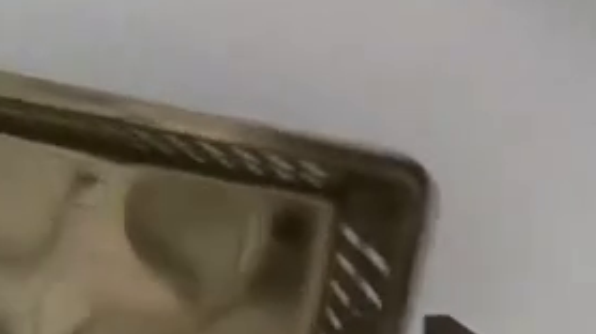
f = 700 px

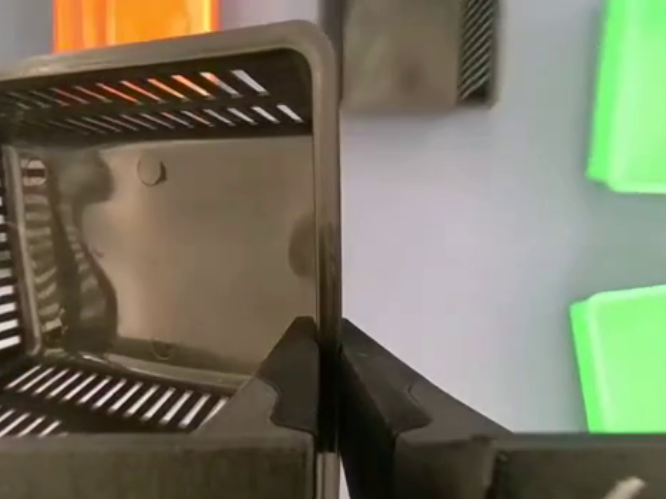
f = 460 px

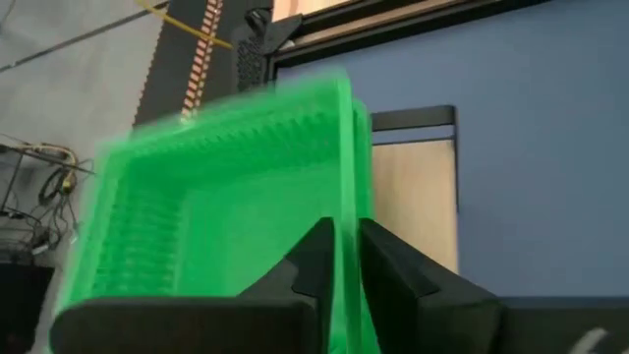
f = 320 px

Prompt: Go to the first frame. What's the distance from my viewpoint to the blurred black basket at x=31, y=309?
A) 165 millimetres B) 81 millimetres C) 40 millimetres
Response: A

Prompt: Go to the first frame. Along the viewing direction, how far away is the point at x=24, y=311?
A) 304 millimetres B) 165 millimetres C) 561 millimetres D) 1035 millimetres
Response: B

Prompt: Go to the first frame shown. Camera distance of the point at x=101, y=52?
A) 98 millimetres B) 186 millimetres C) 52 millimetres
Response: B

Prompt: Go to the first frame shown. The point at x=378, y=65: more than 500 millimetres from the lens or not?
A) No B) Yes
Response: A

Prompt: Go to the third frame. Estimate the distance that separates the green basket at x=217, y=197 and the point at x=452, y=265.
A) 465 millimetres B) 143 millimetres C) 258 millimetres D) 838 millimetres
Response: B

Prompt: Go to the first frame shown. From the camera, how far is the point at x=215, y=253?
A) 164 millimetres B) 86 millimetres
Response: A

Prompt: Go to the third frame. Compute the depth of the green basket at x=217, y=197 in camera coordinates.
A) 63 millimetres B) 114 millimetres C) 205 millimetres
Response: C

